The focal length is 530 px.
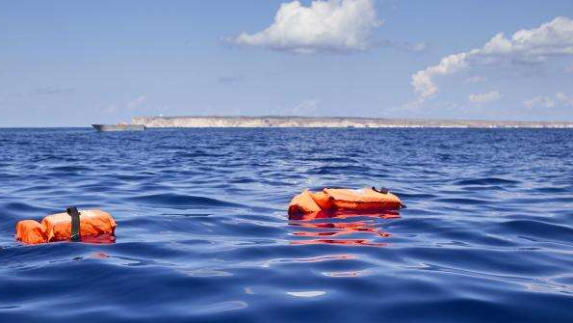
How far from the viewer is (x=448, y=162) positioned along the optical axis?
29696 millimetres

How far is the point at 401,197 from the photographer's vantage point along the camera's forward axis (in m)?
14.3

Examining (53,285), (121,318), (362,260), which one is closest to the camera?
(121,318)

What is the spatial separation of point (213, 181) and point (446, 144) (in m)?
45.1

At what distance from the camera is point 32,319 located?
4928 millimetres

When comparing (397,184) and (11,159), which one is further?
(11,159)

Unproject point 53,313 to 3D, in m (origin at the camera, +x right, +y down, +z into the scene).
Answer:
(-2.26, 1.47, 5.11)

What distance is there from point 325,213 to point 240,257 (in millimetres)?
3690

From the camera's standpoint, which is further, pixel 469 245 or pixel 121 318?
pixel 469 245

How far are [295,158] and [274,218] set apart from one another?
2138cm

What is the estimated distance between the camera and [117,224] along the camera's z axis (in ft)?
32.3

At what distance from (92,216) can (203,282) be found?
3.00m

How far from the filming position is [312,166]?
84.2 feet

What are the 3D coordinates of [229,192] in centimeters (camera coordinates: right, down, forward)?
(-163, 87, 1508)

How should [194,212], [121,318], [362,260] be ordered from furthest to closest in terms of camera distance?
[194,212], [362,260], [121,318]

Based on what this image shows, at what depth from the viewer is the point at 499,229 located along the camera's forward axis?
9.88m

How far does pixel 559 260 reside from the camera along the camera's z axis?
7.67 meters

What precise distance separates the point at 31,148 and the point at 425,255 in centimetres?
4782

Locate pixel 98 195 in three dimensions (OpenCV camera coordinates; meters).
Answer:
(-5.08, 0.91, 14.20)

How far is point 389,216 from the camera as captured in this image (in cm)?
1107

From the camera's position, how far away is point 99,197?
45.3ft

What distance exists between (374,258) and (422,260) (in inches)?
25.5

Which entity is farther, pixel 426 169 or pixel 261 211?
pixel 426 169
